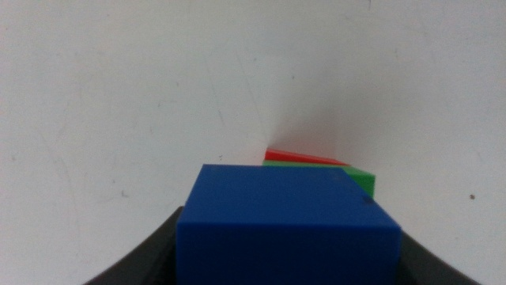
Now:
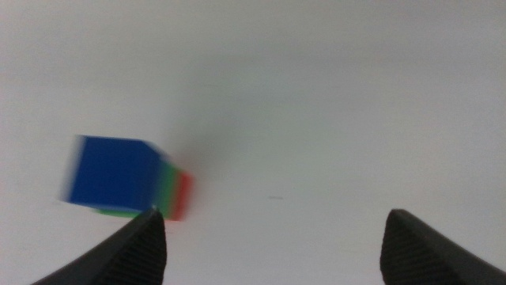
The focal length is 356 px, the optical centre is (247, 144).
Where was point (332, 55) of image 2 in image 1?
out of view
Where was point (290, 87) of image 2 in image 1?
out of view
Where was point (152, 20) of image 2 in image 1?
out of view
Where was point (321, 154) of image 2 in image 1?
out of view
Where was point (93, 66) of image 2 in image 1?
out of view
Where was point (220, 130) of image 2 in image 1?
[388, 75]
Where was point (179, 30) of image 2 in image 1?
out of view
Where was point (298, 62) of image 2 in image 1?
out of view
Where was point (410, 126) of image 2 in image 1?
out of view
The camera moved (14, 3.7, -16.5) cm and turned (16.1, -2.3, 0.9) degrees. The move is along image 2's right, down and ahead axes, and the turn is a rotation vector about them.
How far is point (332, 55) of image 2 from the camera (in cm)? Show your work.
In image 1: out of view, so can't triangulate
Estimated depth ≈ 43.9 cm
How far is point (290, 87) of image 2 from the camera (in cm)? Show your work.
In image 1: out of view, so can't triangulate
Estimated depth ≈ 42.8 cm
